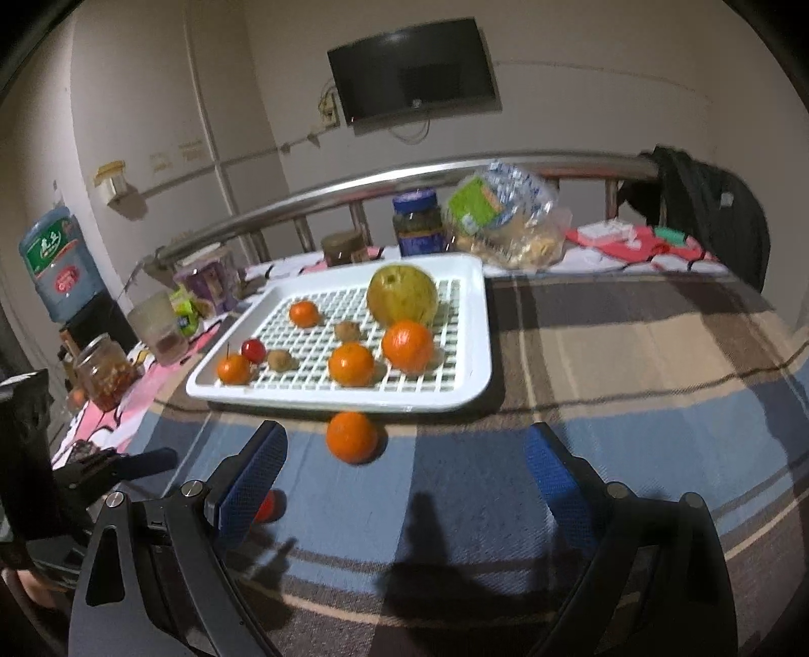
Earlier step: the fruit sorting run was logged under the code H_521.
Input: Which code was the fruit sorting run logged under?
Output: Code H_521
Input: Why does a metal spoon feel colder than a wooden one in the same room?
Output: Metal conducts heat away from your hand faster than wood does.
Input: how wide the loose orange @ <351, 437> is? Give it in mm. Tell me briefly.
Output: Looks like 41 millimeters.
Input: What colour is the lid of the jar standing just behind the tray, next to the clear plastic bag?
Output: The lid of that jar is blue.
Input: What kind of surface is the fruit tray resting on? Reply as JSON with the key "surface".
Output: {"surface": "striped cloth"}
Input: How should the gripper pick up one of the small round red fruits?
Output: Close the jaws slowly and squeeze only lightly so the soft fruit isn't crushed.
